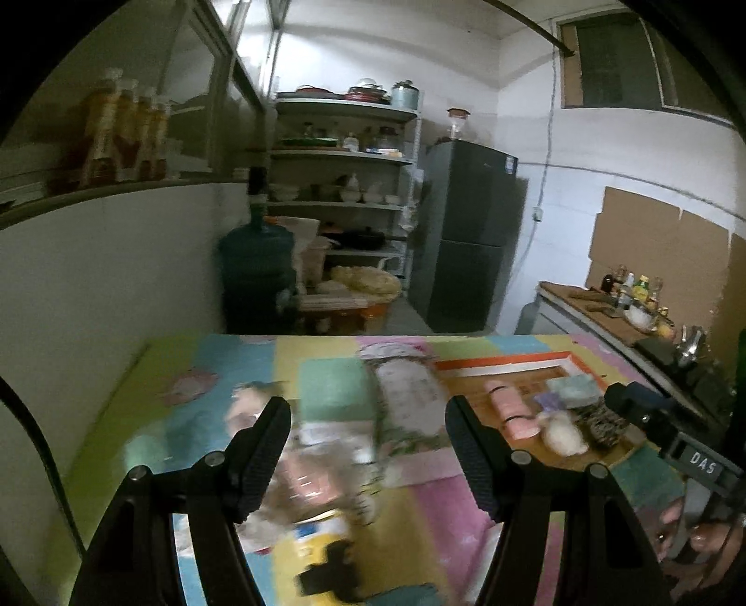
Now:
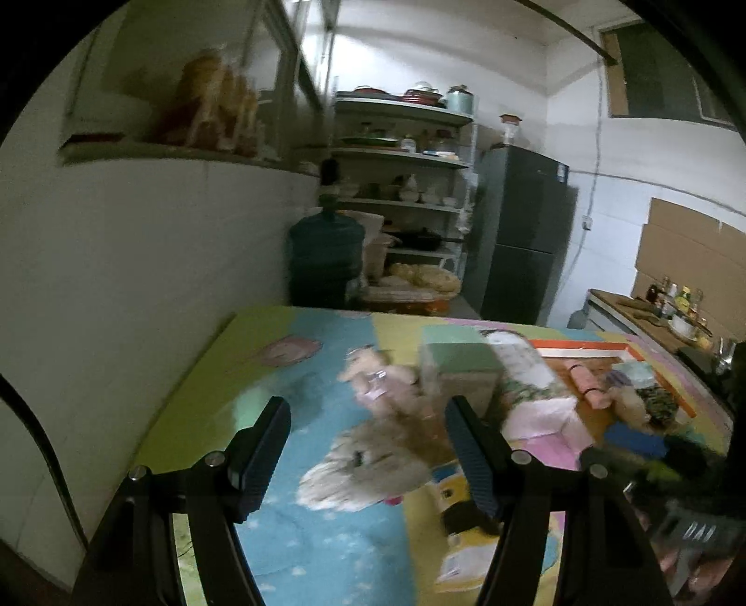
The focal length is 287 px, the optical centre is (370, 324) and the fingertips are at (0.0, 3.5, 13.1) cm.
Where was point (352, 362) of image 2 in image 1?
[233, 403]
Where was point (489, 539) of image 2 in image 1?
[339, 605]
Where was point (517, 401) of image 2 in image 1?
[394, 454]
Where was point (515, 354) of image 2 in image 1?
[406, 390]
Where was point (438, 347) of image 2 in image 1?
[312, 389]
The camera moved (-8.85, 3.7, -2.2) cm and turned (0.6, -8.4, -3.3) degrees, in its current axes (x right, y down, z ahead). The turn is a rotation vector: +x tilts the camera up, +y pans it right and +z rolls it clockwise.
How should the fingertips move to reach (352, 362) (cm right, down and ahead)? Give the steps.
In image 1: (233, 403)
Lens distortion: too large to triangulate
Depth by eye ≈ 31.5 cm
Right of the camera = (x - centre x) · depth / focal length = (352 - 370) · 31.5 / 287 = -2.0 cm
Down from the camera = (y - centre y) · depth / focal length = (362 - 324) · 31.5 / 287 = 4.2 cm
From the fingertips = (right, down, depth) - fingertips = (-2.0, 4.2, 31.5) - (0.0, 3.5, 13.1) = (-2.0, 0.7, 18.4) cm
Is that point where the fingertips would close? no
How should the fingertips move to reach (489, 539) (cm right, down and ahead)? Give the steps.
In image 1: (339, 605)
Lens distortion: too large to triangulate
Depth by eye ≈ 13.4 cm
Right of the camera ≈ 7.6 cm
Down from the camera ≈ 13.8 cm
From the fingertips = (right, down, depth) - fingertips = (7.6, 13.8, 13.4) - (0.0, 3.5, 13.1) = (7.6, 10.3, 0.3) cm
Is that point where the fingertips would close? no
